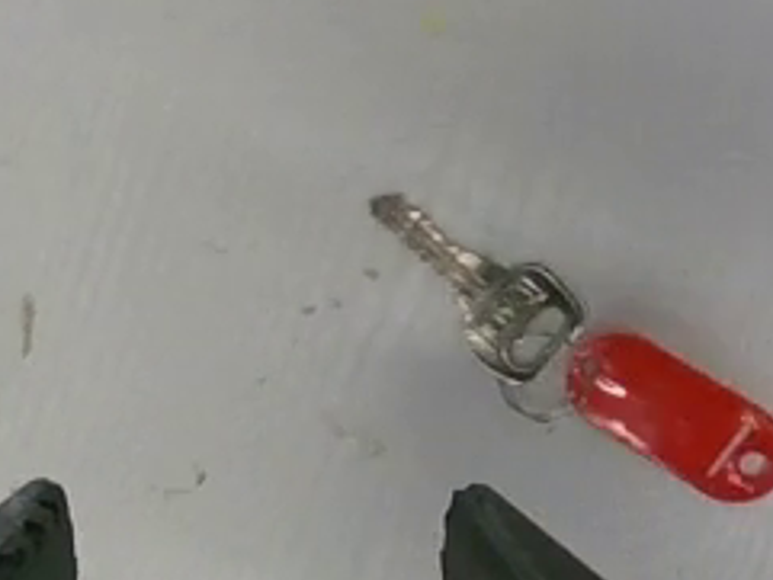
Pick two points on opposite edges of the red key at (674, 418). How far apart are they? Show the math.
True span ≈ 2.0 cm
Edge pixels: (651, 457), (703, 372)
Apparent span = √((703 - 651)² + (457 - 372)²) = 100 px
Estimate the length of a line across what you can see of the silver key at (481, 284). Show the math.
True span ≈ 5.1 cm
Edge pixels: (384, 197), (558, 354)
Apparent span = √((558 - 384)² + (354 - 197)²) = 234 px
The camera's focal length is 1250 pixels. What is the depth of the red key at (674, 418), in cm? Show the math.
Depth = focal length × true span / apparent span = 1250 × 2.0 / 100 = 25.0 cm
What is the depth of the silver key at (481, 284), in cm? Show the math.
Depth = focal length × true span / apparent span = 1250 × 5.1 / 234 = 27.2 cm
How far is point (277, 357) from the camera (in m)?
0.29
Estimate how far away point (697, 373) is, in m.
0.26
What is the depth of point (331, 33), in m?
0.28
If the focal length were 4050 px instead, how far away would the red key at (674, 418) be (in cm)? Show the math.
Depth = focal length × true span / apparent span = 4050 × 2.0 / 100 = 81.0 cm
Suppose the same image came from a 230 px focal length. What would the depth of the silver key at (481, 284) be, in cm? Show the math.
Depth = focal length × true span / apparent span = 230 × 5.1 / 234 = 5.0 cm
